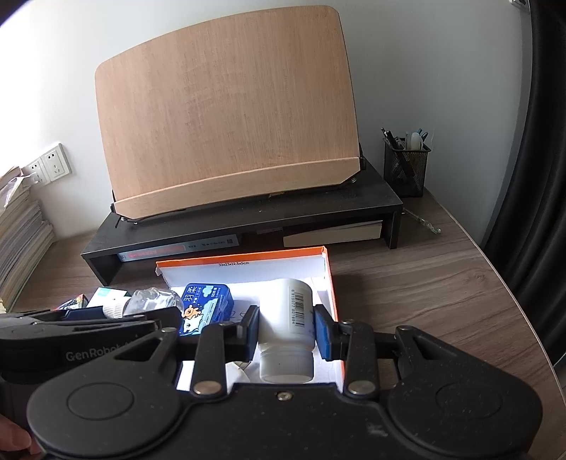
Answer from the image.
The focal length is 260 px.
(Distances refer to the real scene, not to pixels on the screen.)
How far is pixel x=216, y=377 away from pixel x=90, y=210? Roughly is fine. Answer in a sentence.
I get 66cm.
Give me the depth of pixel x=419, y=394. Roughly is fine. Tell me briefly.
5cm from the camera.
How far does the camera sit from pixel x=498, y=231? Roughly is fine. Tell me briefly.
Looks like 55cm.
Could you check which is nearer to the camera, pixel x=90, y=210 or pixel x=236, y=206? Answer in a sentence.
That would be pixel x=236, y=206.
